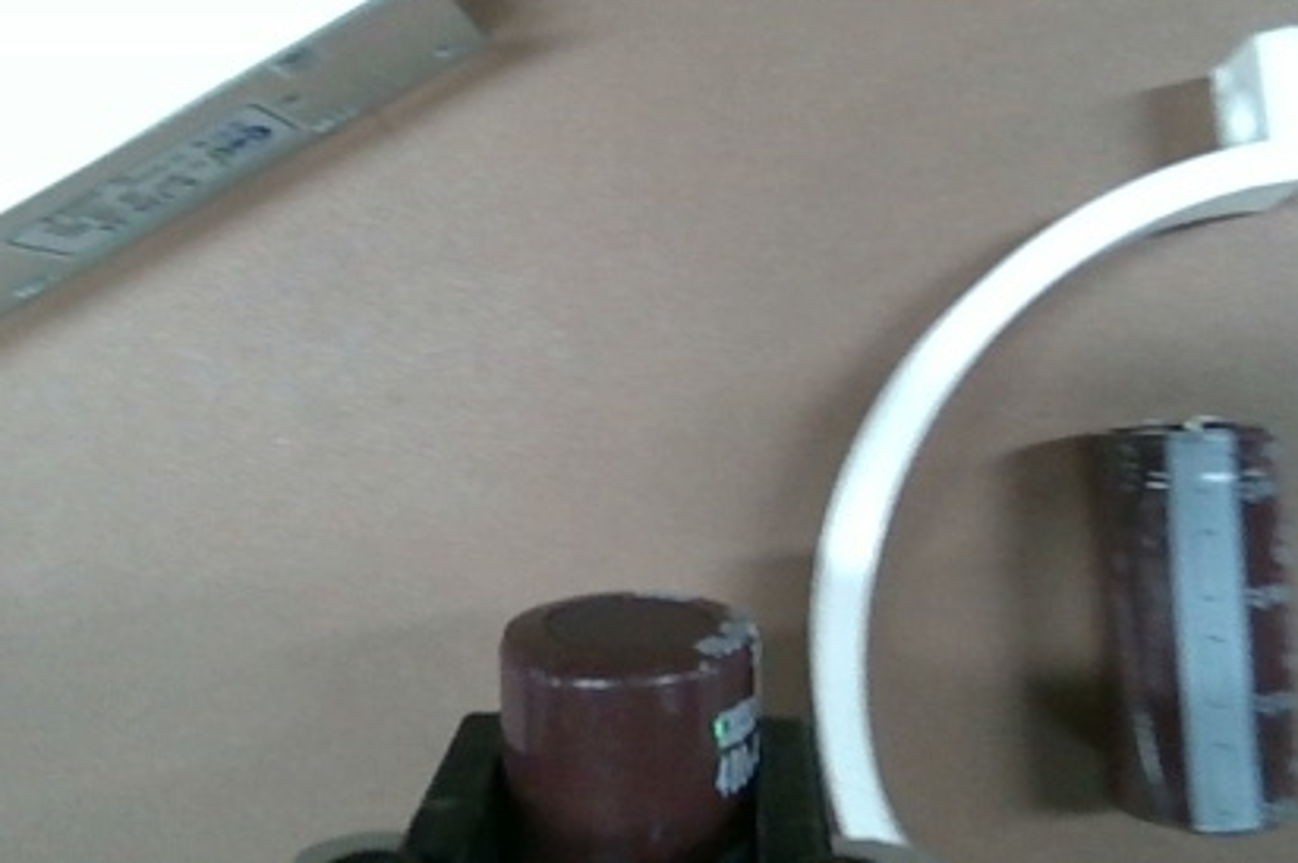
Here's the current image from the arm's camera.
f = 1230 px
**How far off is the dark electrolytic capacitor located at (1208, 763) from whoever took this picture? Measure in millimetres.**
184

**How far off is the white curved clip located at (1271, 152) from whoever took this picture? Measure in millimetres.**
189

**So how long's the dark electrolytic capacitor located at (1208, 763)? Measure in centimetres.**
6.2

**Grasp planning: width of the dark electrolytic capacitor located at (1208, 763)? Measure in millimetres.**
26

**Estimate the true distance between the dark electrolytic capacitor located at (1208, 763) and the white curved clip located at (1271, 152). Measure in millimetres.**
94

